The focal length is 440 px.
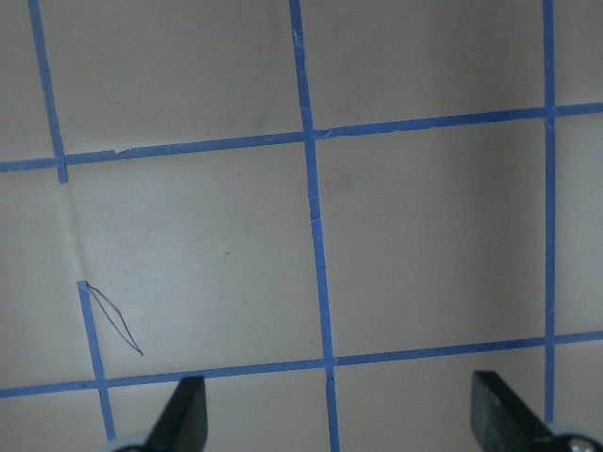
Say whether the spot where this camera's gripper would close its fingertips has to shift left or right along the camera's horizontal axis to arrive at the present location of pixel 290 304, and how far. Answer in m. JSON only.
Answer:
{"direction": "left", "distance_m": 0.028}

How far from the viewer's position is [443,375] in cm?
47.5

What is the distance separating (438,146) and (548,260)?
170mm

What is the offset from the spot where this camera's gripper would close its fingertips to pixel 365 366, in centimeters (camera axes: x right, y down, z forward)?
(5.2, 9.6, 31.2)

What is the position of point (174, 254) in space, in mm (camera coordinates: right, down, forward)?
(-136, 33, 447)

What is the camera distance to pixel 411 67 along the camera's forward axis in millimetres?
420

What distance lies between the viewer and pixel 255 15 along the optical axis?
0.409 metres

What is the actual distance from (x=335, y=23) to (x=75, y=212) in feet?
1.037

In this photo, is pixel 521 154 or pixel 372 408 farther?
pixel 372 408

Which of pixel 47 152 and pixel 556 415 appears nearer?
pixel 47 152

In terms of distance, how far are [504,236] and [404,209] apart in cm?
10.9

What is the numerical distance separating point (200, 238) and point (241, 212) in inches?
2.00

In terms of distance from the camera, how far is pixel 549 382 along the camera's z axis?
1.572 ft

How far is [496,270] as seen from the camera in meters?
0.457

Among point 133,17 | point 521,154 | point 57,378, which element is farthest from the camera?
point 57,378

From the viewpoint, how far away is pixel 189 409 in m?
0.124

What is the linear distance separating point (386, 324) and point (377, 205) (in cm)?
12.8

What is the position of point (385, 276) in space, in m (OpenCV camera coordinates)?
(0.082, 0.056, 0.455)

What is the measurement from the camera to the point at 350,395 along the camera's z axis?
47.7cm

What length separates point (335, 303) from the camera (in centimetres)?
45.9

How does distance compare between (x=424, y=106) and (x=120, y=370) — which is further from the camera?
(x=120, y=370)

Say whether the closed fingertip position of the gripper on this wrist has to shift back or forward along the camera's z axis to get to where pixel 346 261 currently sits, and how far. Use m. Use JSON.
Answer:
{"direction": "forward", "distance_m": 0.292}

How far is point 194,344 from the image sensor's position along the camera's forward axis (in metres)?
0.464

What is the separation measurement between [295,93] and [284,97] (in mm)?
12

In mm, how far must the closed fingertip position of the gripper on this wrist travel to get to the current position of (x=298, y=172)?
298

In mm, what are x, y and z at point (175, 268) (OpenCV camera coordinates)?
(-136, 47, 449)

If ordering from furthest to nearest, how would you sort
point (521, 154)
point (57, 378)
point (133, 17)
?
point (57, 378) > point (521, 154) > point (133, 17)
